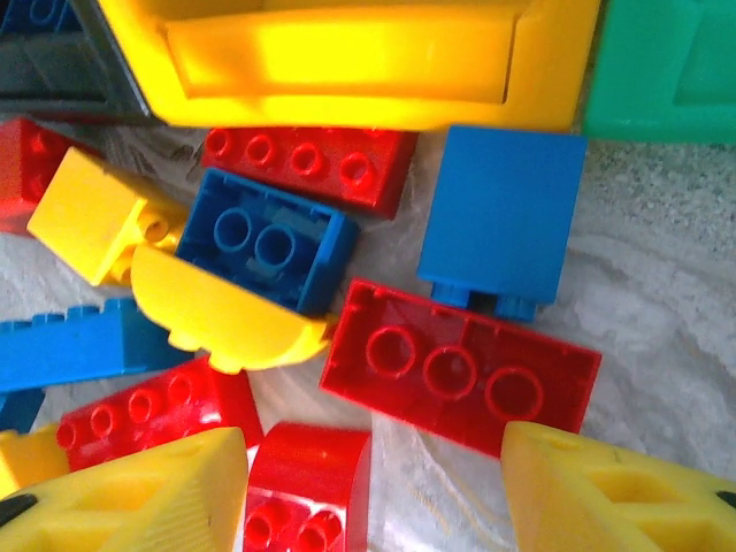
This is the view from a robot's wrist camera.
Question: Hey, which is nearer the camera, the point at (560,211) or the point at (414,285)?
a) the point at (414,285)
b) the point at (560,211)
Answer: b

Question: Where along the depth axis is the point at (265,401), counting from the camera in inches? A rough figure will do.
Answer: 6 in

Question: I want the one farther from the camera, the point at (250,428) or the point at (212,454).
a) the point at (250,428)
b) the point at (212,454)
Answer: a

Question: The point at (248,375) is how far from the camera?
a) 4 in
b) 6 in
c) 18 in
d) 10 in
Answer: b

Question: How far is the point at (189,229) to the point at (560,211)?
a) 4 in
b) 6 in
Answer: a

Question: I want to know how far the point at (189,229) is from the camera.
a) 5 in
b) 3 in
Answer: a

